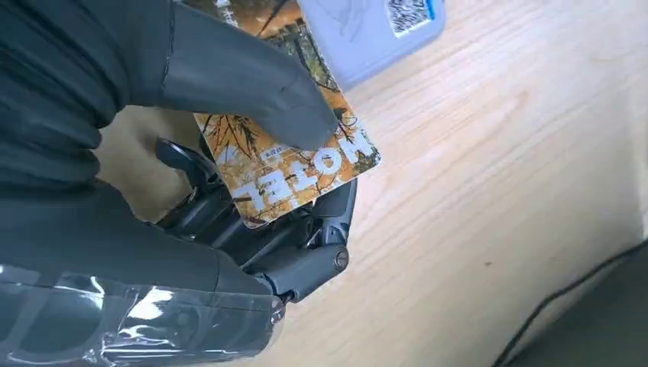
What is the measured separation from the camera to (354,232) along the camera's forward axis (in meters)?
0.204

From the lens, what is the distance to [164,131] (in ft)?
0.553

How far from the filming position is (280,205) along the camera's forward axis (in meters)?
0.138

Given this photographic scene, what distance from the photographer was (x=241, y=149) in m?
0.139

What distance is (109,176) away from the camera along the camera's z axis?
0.166m

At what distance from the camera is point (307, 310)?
20.5 centimetres
